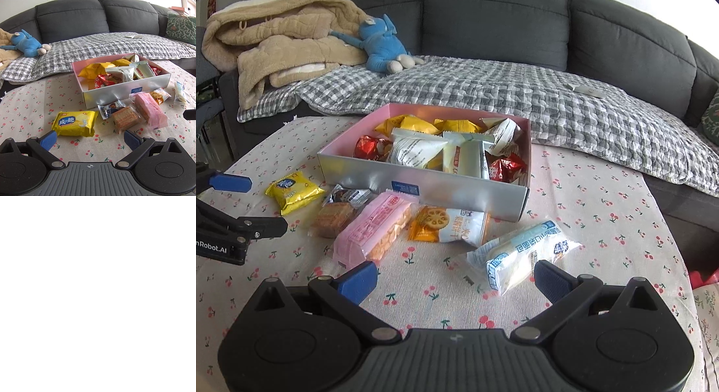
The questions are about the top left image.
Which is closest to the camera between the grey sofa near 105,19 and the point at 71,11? point at 71,11
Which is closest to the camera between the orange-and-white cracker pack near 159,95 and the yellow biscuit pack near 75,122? yellow biscuit pack
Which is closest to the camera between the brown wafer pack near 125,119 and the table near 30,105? brown wafer pack
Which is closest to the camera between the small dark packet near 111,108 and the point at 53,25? small dark packet near 111,108
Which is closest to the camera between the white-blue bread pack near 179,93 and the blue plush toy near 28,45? white-blue bread pack
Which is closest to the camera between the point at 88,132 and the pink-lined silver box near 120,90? point at 88,132
